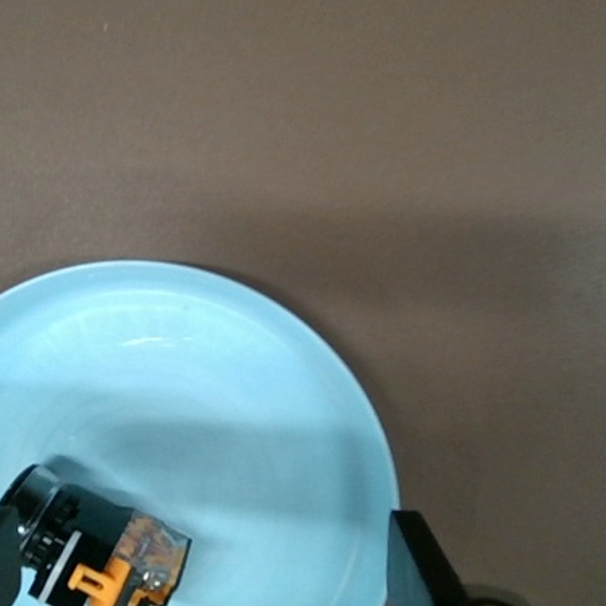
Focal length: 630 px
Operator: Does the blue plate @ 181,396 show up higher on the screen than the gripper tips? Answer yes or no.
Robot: yes
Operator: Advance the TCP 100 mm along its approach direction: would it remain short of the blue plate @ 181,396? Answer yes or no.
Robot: no
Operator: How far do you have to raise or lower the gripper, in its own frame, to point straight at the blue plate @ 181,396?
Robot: up by 23 mm
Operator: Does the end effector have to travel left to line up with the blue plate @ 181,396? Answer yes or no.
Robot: yes
